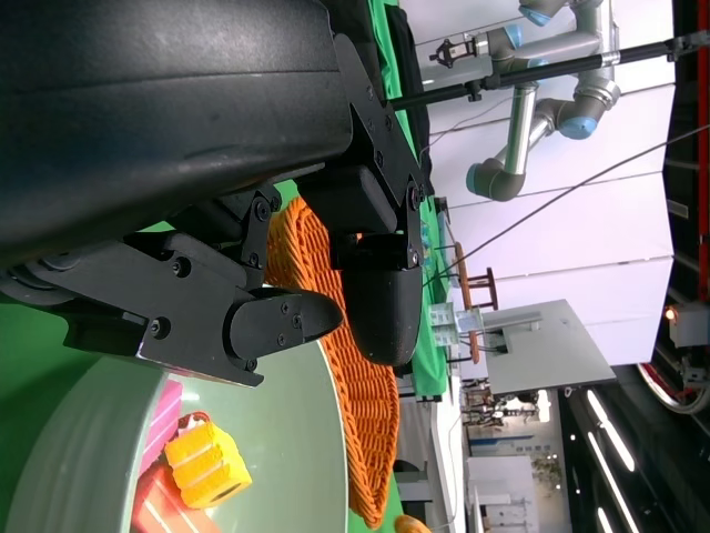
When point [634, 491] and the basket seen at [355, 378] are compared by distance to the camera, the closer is the basket seen at [355, 378].
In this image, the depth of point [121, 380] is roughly 0.15m.
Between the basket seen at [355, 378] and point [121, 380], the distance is 0.38m.
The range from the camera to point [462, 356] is 1.21m.
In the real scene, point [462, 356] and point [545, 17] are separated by 1.14m, point to point.
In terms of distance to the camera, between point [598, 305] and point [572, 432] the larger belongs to point [572, 432].
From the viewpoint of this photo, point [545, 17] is 1.42m away.
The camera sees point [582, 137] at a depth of 1.54m.
